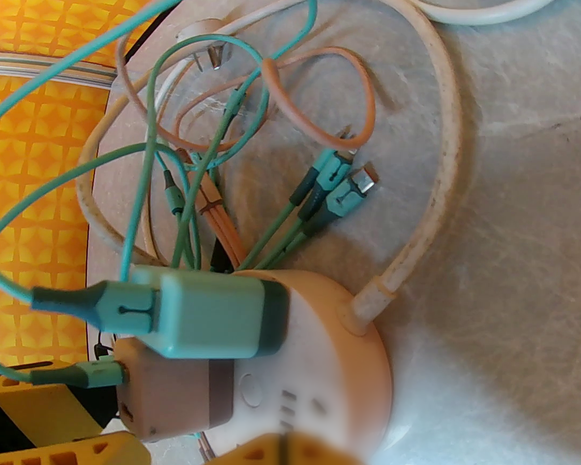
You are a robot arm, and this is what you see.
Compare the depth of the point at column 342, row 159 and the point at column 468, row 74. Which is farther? point at column 342, row 159
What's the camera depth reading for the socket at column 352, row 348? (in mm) 113
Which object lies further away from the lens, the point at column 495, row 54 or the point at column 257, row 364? point at column 257, row 364
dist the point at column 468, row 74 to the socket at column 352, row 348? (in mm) 106
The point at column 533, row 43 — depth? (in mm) 88
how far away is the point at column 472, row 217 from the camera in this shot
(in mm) 107
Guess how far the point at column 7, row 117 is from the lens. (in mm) 443
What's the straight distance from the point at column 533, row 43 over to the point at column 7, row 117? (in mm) 692
